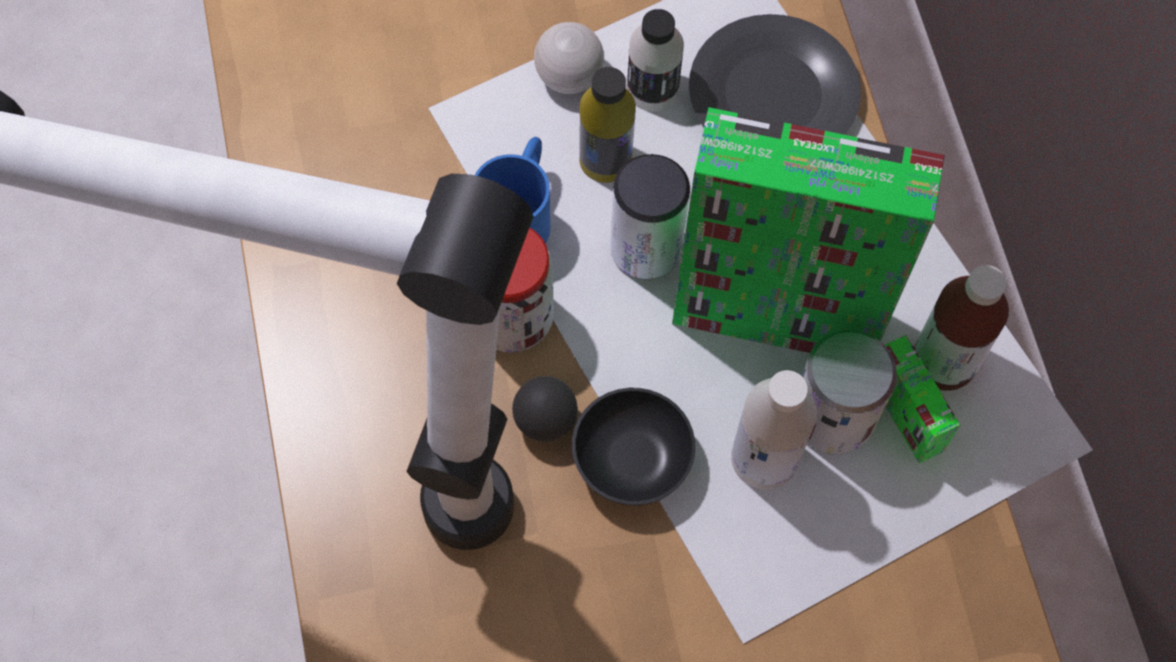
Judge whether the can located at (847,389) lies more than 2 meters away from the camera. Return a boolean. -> false
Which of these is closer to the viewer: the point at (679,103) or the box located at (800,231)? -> the box located at (800,231)
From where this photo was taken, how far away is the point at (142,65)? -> 2.35 meters
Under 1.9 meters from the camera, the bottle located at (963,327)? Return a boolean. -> true
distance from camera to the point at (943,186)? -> 2.29 meters
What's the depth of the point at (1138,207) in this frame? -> 1.82 meters
